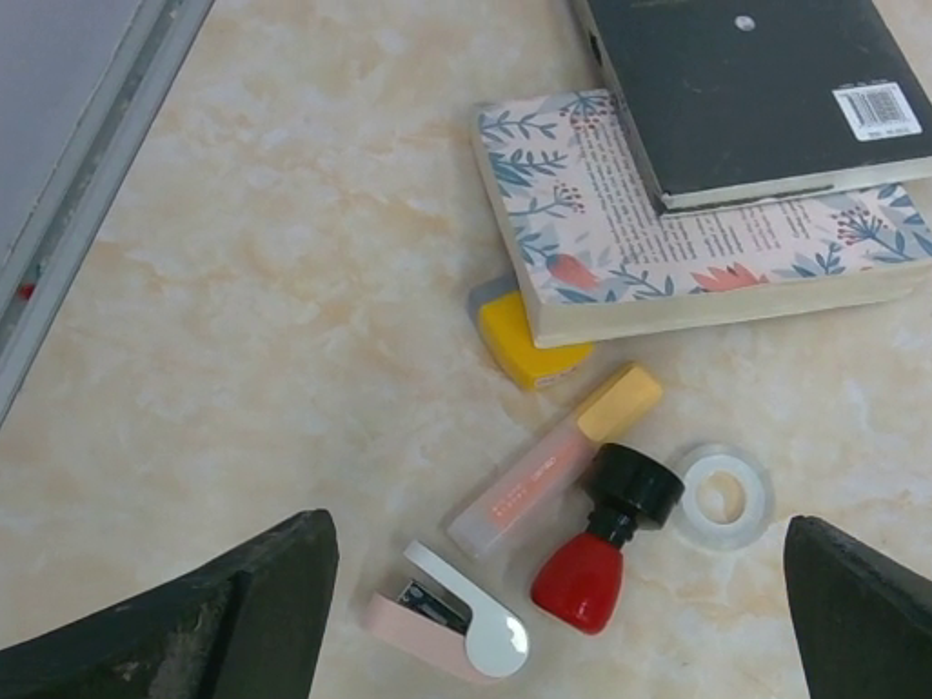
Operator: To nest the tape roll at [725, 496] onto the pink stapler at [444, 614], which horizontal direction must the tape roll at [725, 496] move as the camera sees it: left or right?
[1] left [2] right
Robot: 1
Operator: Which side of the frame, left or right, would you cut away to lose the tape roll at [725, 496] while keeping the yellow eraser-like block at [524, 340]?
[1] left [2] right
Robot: 2
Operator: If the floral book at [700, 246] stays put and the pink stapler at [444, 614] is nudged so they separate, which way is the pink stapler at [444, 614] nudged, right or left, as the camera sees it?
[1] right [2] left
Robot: 2
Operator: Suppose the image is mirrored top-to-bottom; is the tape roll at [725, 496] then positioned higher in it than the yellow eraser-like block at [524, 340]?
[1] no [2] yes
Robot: 2
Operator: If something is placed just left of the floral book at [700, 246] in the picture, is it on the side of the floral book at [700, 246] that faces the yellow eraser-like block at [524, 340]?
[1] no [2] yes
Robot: 2
